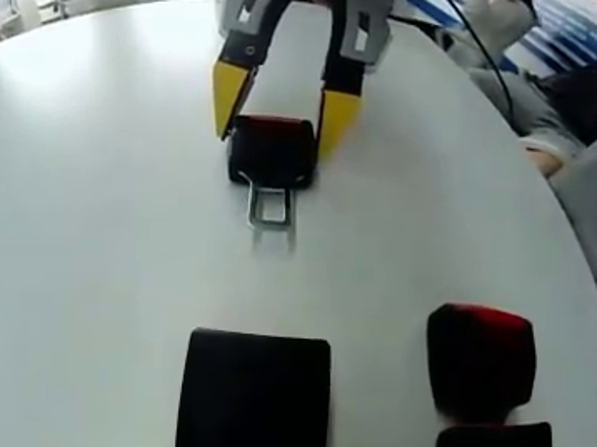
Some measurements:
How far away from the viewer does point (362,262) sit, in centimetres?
17.9 cm
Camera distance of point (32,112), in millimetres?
250 mm
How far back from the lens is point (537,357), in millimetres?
162 mm
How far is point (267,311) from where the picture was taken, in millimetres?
152 mm
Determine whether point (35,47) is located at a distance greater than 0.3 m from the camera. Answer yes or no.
yes
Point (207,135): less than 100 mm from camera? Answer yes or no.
no
